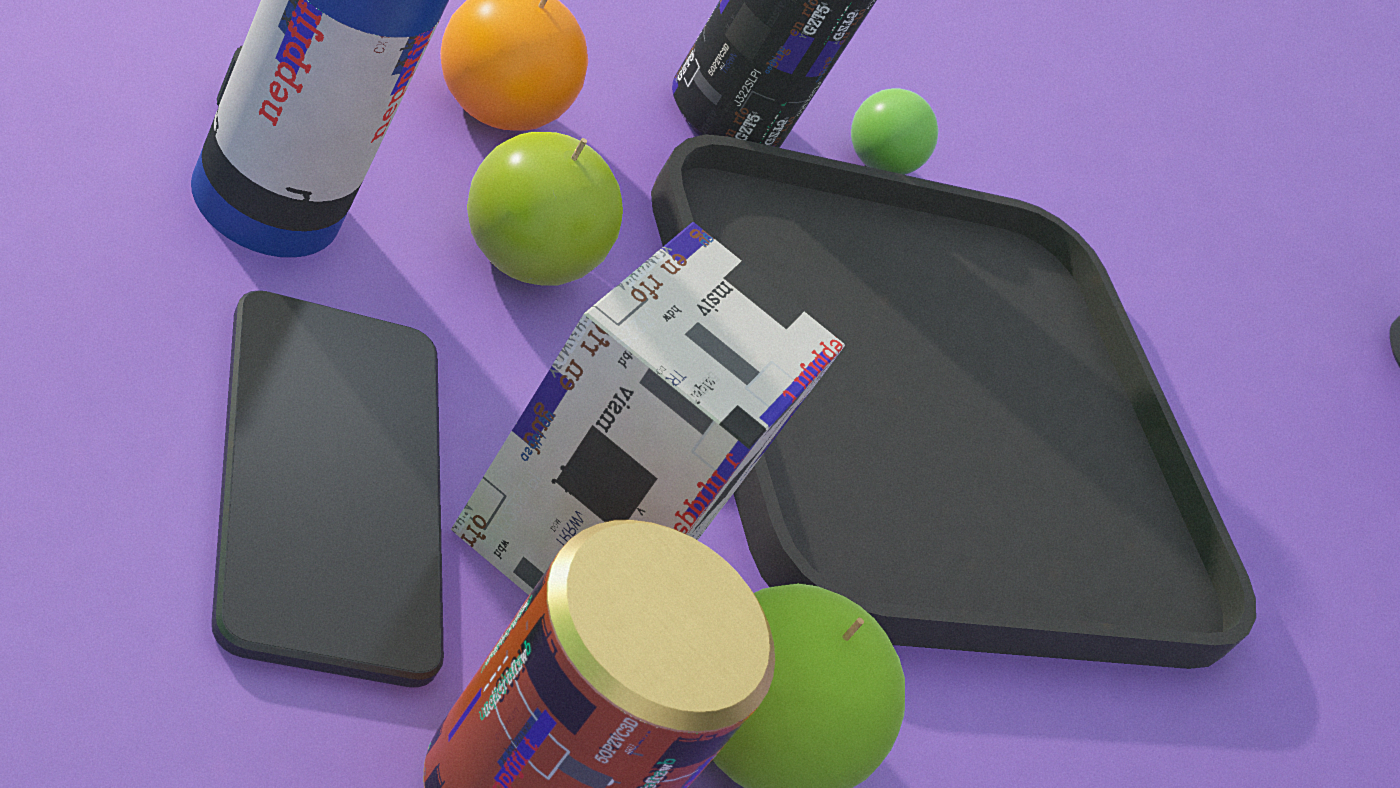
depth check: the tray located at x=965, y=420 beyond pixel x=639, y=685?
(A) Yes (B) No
A
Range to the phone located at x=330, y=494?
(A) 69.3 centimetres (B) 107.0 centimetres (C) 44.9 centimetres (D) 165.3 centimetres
A
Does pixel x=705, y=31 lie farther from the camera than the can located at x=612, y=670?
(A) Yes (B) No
A
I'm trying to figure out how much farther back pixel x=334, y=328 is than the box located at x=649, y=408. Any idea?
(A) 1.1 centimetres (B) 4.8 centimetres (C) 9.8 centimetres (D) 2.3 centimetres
C
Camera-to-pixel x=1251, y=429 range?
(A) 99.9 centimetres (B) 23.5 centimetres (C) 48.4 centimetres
A
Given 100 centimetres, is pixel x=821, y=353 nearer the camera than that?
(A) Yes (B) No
A
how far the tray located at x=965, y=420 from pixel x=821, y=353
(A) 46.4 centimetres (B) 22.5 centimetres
B
